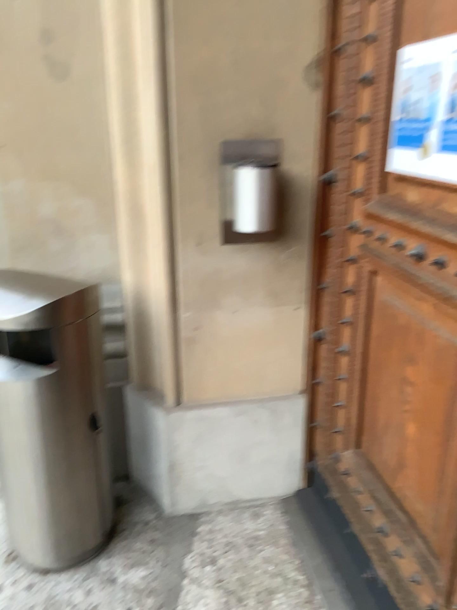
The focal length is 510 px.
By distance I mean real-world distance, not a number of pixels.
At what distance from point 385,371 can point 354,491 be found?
1.48 ft

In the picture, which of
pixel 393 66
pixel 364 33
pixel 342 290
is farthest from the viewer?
pixel 342 290

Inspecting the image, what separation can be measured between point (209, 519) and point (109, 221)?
1279mm

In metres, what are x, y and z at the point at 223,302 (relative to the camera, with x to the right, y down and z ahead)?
(-0.01, 0.02, 1.87)

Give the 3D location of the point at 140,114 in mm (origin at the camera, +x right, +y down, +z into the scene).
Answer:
(-296, -625, 1720)

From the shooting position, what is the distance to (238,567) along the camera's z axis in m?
1.84

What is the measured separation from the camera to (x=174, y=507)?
2.08 m

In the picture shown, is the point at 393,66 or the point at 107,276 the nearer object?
the point at 393,66

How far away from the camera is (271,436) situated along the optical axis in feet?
6.78

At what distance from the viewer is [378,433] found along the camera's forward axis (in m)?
1.52

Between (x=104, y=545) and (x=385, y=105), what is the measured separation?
1.79 meters

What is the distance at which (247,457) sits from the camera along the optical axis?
2.08m

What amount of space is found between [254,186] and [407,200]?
19.8 inches

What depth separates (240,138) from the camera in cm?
170

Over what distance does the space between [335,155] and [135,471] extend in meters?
1.55

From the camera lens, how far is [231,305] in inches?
74.0

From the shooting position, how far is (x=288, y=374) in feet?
6.61

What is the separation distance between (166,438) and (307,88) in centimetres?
137

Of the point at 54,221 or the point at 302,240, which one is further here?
the point at 54,221

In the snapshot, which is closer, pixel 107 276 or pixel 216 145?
pixel 216 145

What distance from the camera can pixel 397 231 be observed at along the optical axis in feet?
4.25

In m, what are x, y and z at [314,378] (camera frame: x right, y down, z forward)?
(0.34, 0.31, 1.96)

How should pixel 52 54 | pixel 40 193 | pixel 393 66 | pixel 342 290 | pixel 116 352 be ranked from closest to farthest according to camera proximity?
pixel 393 66
pixel 342 290
pixel 52 54
pixel 40 193
pixel 116 352
